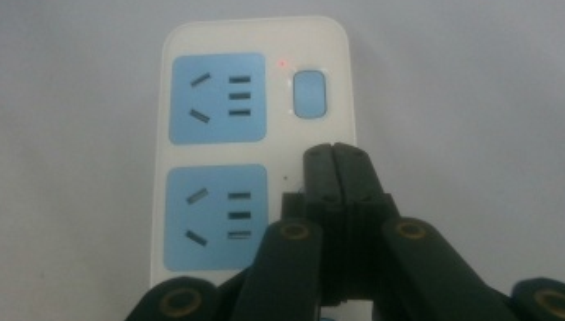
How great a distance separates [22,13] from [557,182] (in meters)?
0.26

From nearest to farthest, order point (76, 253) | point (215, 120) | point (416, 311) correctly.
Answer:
point (416, 311), point (215, 120), point (76, 253)

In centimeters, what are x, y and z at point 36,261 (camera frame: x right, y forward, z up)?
(-10.1, 15.2, -4.1)

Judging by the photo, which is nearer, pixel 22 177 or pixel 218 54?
pixel 218 54

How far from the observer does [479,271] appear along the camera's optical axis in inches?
5.45

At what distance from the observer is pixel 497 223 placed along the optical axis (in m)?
0.14

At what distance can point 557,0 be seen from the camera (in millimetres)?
157

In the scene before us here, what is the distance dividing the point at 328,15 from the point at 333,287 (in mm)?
128

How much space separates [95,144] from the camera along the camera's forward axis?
160mm

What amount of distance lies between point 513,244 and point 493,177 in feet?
0.09

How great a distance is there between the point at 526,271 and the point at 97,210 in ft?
0.58

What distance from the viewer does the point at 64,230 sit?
15.4 centimetres

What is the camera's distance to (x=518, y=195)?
0.468 ft

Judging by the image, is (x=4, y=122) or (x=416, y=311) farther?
(x=4, y=122)

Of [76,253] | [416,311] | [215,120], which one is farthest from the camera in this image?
[76,253]

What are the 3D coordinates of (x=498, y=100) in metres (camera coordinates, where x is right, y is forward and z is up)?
(0.095, 0.150, 0.026)

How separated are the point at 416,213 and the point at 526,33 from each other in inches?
3.89

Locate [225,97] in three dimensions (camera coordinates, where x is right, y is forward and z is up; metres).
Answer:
(-0.020, 0.128, 0.023)

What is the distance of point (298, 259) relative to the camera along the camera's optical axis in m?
0.06

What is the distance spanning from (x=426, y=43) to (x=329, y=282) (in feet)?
0.41

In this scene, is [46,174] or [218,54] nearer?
[218,54]

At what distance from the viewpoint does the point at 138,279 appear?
14.8 centimetres

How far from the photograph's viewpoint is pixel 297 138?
0.406 ft
